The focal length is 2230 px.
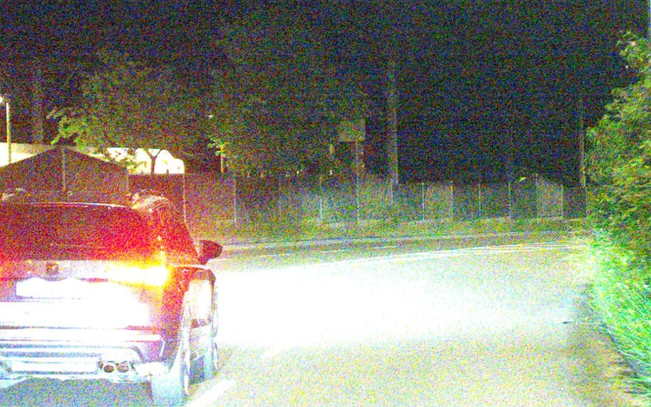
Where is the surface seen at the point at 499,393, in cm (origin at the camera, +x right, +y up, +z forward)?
(142, -154, 1822)

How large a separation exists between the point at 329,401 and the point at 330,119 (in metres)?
56.7

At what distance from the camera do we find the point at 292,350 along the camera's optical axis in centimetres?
2280

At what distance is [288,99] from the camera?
75.7 meters

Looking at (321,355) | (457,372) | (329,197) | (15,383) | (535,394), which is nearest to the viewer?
(15,383)

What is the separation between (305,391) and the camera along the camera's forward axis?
59.7 ft

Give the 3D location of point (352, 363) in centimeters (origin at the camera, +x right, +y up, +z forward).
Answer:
(26, -150, 2106)

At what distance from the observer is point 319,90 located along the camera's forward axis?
7309 centimetres

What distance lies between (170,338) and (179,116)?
52.5m

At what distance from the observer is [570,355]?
22.4m

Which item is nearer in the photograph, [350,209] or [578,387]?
[578,387]

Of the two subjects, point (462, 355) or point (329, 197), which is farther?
point (329, 197)

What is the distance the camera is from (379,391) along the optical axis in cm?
1819

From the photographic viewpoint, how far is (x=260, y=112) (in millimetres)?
68597

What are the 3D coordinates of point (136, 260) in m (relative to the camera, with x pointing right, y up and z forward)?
(-1.29, -0.39, 15.18)

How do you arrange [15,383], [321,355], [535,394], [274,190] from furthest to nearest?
1. [274,190]
2. [321,355]
3. [535,394]
4. [15,383]

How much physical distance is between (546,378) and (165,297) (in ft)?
18.2

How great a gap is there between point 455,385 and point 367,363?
230 cm

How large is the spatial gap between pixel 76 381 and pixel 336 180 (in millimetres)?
60973

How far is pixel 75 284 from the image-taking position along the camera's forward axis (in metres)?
15.1

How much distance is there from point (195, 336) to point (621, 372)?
19.4 feet

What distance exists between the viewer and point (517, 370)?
2077 centimetres
